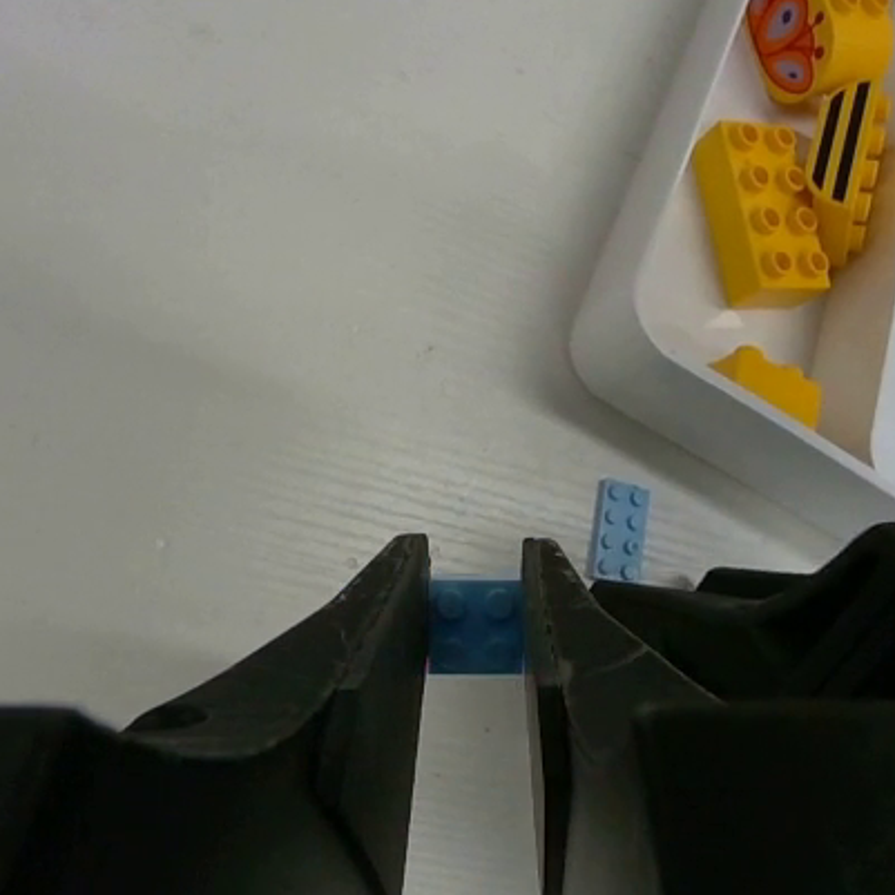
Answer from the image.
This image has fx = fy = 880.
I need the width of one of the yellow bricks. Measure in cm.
3.9

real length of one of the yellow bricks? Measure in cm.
6.5

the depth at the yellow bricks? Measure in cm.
30.4

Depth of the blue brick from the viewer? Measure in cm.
14.0

